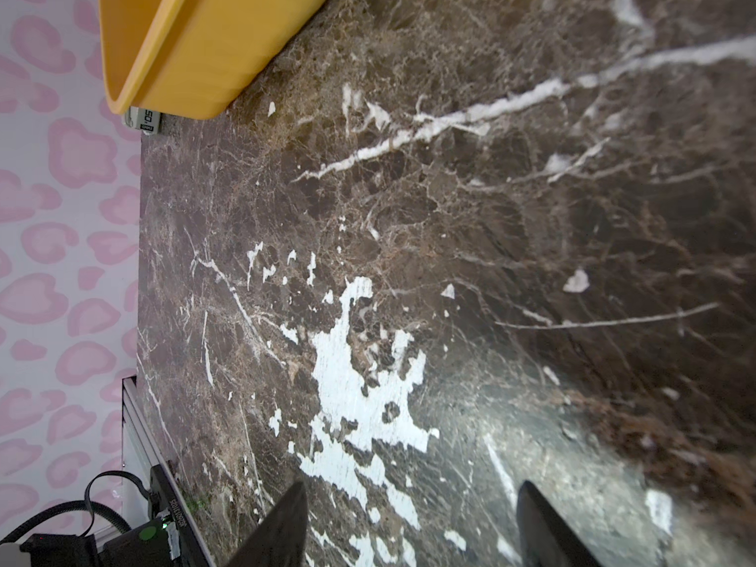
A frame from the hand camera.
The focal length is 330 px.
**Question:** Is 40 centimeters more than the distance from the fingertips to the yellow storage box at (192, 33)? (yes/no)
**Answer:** Yes

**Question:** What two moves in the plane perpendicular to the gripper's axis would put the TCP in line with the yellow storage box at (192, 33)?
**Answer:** Left 11.8 centimeters / up 11.6 centimeters

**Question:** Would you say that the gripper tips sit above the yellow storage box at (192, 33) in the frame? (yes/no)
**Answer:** No

